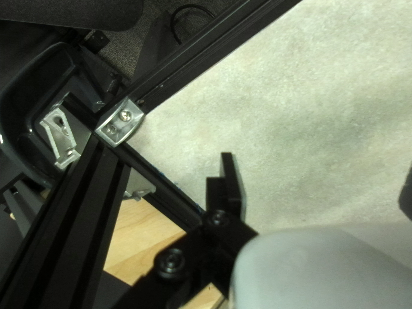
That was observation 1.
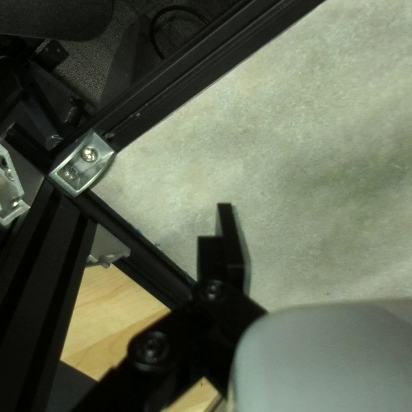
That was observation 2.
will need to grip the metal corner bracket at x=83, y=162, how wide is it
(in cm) ~2.0 cm.
